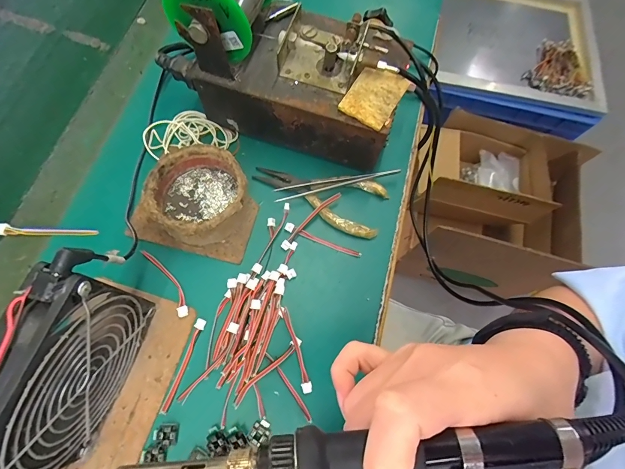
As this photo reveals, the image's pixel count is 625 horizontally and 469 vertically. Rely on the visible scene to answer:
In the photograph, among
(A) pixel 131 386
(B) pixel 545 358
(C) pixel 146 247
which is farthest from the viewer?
(C) pixel 146 247

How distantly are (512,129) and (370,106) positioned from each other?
72.4 cm

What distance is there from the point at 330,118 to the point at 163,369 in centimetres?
25.1

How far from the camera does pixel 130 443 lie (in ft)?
0.87

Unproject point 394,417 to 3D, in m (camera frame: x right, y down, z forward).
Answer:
(0.028, 0.062, 0.117)

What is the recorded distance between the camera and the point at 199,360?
0.28 metres

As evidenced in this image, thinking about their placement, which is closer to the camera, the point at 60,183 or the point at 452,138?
the point at 60,183

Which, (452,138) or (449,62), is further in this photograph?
(449,62)

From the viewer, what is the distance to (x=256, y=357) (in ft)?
0.93

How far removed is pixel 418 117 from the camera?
0.38 m

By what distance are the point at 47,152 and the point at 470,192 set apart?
73.7cm

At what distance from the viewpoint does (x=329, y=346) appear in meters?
0.30

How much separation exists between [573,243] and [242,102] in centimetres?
89.5

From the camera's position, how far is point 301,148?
349 millimetres

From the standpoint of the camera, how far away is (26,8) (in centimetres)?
40.1

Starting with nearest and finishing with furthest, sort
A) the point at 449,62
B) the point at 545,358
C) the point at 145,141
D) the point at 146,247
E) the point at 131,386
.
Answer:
1. the point at 545,358
2. the point at 131,386
3. the point at 146,247
4. the point at 145,141
5. the point at 449,62

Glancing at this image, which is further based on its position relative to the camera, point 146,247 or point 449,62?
point 449,62

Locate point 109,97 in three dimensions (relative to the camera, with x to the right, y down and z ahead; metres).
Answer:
(-0.215, -0.145, 0.363)

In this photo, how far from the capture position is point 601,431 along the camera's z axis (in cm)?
13.1

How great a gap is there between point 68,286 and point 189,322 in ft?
0.41

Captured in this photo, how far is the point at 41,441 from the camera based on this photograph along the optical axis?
19.3cm

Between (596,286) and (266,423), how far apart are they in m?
0.28

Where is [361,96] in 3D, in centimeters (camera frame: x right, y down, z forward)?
(4.2, -11.9, 29.5)
